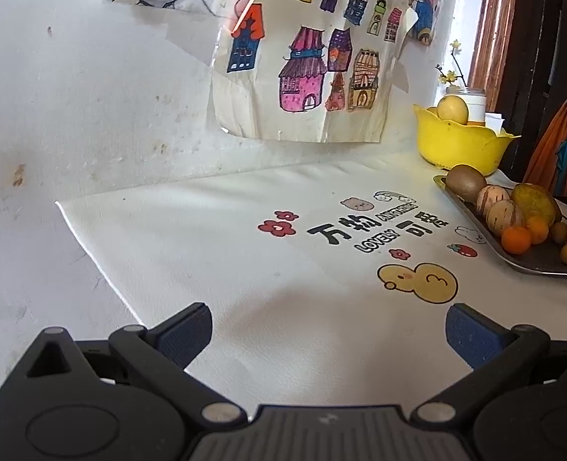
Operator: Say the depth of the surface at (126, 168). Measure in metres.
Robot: 0.330
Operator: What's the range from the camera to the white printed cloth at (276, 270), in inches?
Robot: 9.8
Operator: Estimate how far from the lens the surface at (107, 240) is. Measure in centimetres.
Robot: 24.8
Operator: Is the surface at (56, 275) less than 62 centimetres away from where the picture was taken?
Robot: Yes
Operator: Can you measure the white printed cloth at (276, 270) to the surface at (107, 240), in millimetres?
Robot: 127
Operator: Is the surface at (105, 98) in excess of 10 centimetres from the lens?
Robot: Yes
